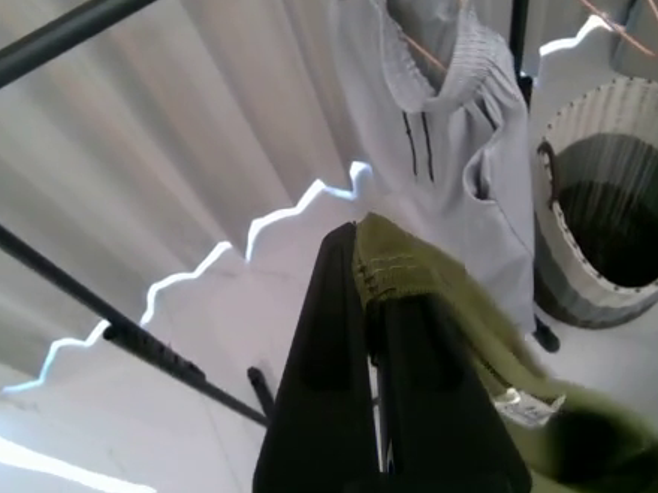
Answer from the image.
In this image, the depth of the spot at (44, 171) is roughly 1.16 metres.
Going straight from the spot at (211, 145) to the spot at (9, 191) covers 0.51 metres.
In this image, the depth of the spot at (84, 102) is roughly 1.09 metres.
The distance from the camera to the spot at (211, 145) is 1.35 metres.
